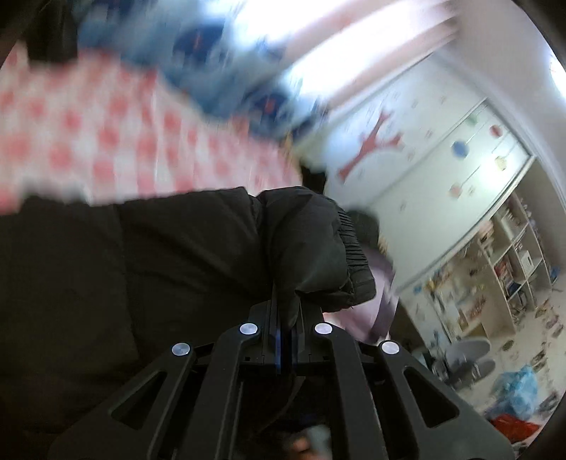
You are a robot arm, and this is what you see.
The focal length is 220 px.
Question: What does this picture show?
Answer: A tilted, wide-angle view of a room in which black gripper fingers are at a piece of black fabric, with patterned bedding behind it and shelves and a pale wall or cabinet off to the right.

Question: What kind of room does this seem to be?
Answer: A bedroom

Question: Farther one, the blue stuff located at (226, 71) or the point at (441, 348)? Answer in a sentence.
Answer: It would be the point at (441, 348).

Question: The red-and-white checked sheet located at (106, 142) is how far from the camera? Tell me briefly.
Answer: 353 mm, roughly.

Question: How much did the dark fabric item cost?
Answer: Can't tell from the photo

